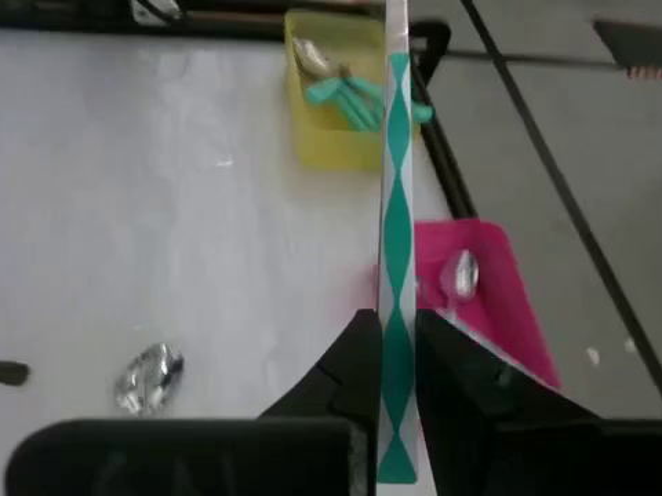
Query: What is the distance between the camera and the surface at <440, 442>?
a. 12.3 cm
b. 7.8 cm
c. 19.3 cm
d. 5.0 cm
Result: b
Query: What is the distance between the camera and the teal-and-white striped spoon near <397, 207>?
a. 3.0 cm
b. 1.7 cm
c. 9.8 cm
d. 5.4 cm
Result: c
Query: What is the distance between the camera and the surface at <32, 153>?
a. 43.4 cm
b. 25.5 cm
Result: a
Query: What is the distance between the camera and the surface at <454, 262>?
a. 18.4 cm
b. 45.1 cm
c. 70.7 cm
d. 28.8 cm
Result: b
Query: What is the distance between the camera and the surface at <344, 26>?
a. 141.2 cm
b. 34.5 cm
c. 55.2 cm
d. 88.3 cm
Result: c
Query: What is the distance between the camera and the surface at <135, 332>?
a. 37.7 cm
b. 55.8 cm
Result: a
